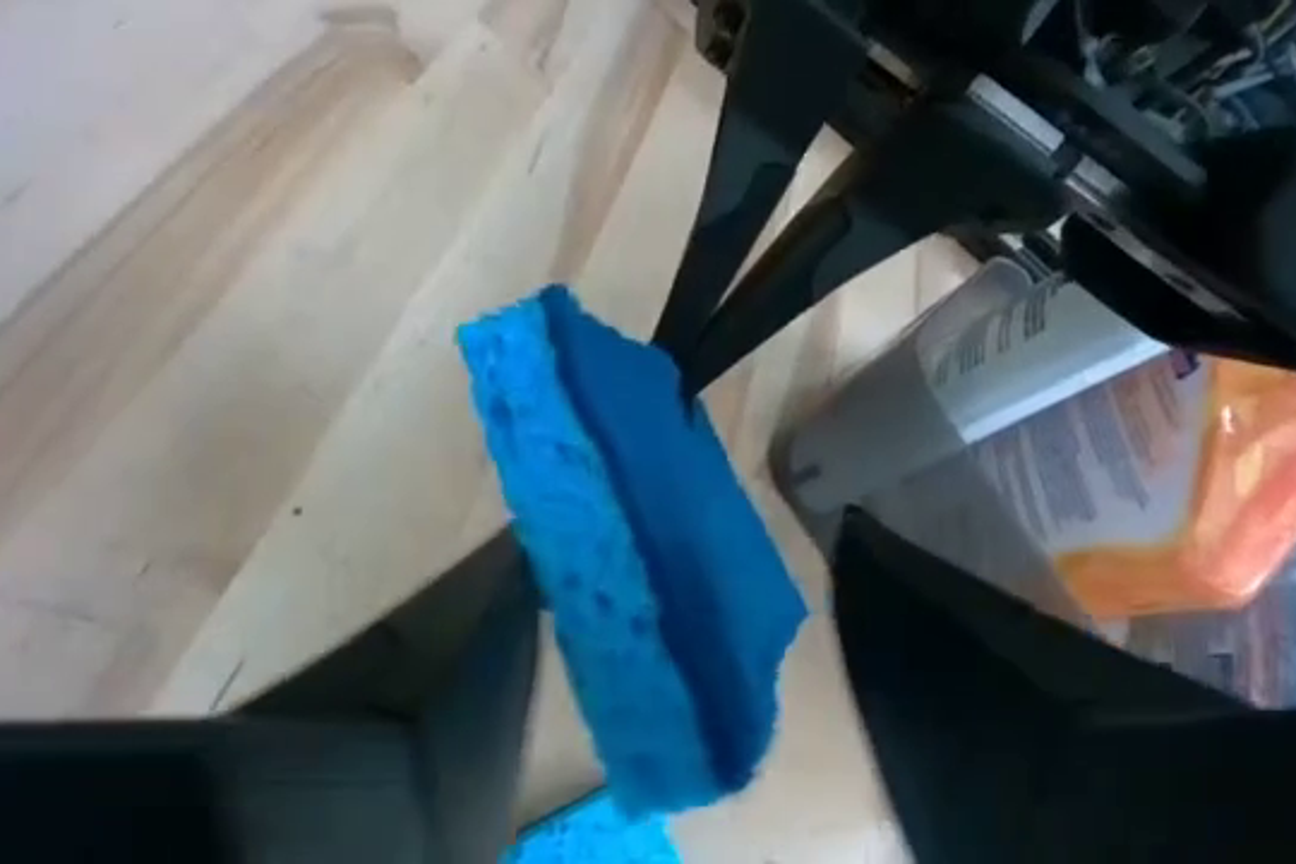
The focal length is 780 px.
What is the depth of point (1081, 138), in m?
0.135
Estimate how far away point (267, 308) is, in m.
0.223
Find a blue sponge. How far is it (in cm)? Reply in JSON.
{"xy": [656, 560], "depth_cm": 9.5}
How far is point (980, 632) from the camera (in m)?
0.070
